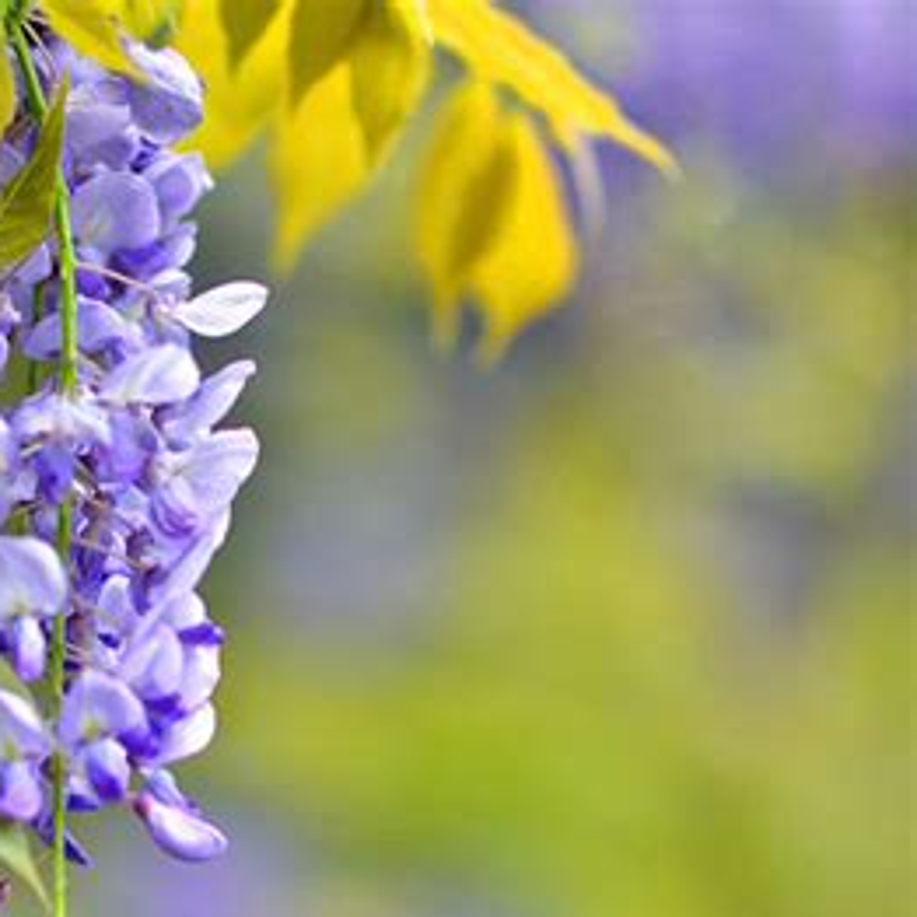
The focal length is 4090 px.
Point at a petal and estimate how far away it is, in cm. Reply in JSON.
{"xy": [12, 579], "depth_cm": 79.3}
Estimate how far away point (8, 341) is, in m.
0.853
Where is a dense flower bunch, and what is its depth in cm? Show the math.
Location: (82, 460)
Endpoints: (75, 54), (82, 859)
Span in the image = √((82 - 75)² + (859 - 54)²) = 805 px
True span ≈ 16.2 cm
Depth = focal length · true span / span in the image = 4090 · 16.2 / 805 = 82.3 cm
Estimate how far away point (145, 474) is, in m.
0.817
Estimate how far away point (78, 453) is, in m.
0.819
